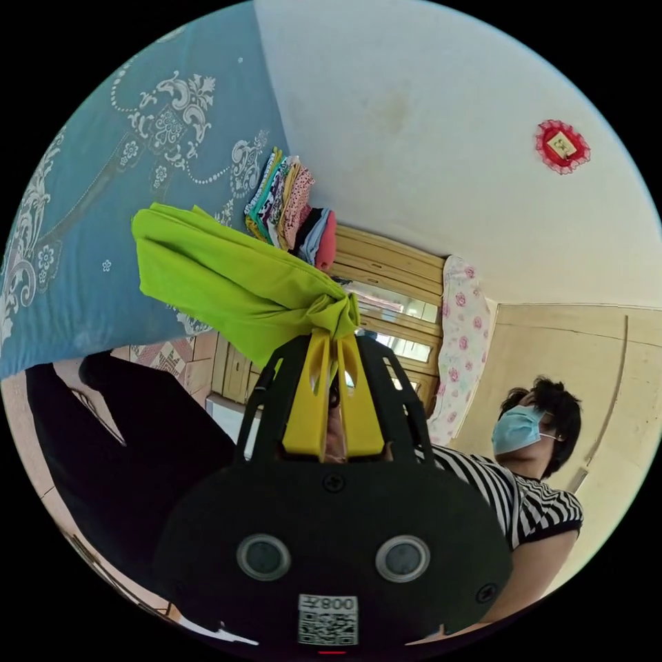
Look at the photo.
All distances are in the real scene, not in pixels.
need distance point (433, 358) to point (363, 503)
Roughly is fine. Write numbers in words. Answer: two hundred twenty-two centimetres
need distance point (438, 227) to point (414, 492)
Roughly is fine. Write numbers in words. Answer: one hundred ninety-three centimetres
need distance point (385, 227) to point (503, 327)
Roughly is fine. Write numbers in words. Answer: two hundred eighty centimetres
Point (363, 503) and point (503, 327): which is further from the camera? Answer: point (503, 327)
point (433, 358) vs point (438, 227), which is further away Answer: point (433, 358)
Tell me the distance from the camera to point (414, 492). Roughly is fine. Write numbers in words. Answer: four centimetres
